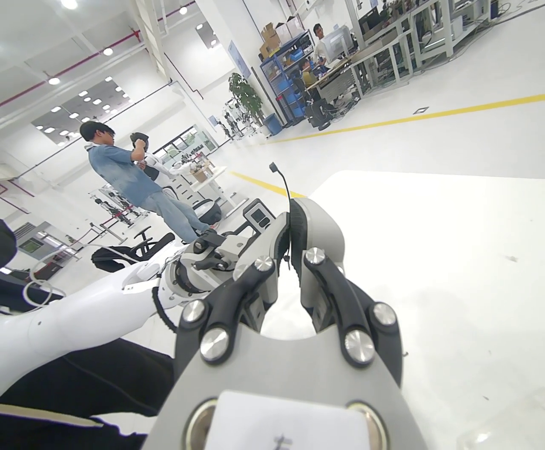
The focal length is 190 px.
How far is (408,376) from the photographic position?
0.786ft

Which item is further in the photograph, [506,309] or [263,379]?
[506,309]

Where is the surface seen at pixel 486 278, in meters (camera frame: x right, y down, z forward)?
(0.280, 0.096, 0.270)

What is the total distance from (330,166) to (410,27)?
8.265 feet

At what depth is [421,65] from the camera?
3003 mm

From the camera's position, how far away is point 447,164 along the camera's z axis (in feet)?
4.529

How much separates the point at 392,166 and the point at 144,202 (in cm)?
254.4

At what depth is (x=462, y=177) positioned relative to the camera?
1.365 feet

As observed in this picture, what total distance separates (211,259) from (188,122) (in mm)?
6939

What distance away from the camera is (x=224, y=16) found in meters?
3.848

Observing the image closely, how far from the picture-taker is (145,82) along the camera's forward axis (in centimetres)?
530.3

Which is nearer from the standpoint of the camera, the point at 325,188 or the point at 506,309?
the point at 506,309

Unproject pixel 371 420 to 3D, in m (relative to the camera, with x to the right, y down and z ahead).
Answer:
(0.020, 0.051, 0.046)

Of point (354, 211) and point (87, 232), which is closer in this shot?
point (354, 211)

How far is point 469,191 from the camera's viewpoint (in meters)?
0.381

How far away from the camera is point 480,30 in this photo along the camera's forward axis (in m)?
2.840

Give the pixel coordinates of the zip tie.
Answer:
(287, 187)

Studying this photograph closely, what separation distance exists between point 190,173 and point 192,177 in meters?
0.359
